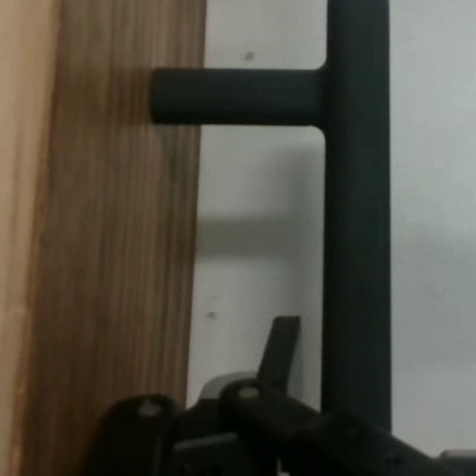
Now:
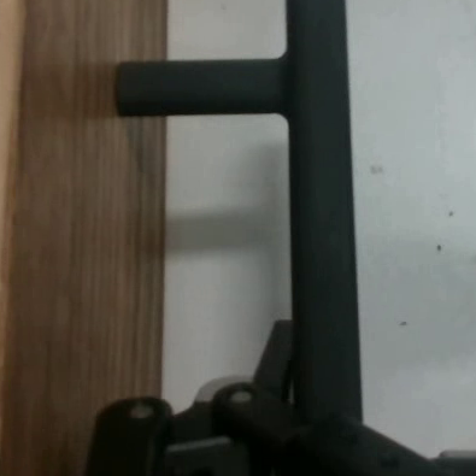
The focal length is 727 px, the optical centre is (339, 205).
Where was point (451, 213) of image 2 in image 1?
out of view
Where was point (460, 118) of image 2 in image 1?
out of view
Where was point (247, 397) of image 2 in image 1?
on the gripper
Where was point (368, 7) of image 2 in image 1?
out of view
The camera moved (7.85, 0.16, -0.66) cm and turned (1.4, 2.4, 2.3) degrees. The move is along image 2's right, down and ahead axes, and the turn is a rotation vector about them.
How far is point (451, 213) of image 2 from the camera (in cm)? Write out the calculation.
In image 1: out of view, so can't triangulate
Depth by eye ≈ 23.4 cm
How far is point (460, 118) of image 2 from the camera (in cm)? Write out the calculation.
In image 1: out of view, so can't triangulate
Depth by eye ≈ 24.1 cm
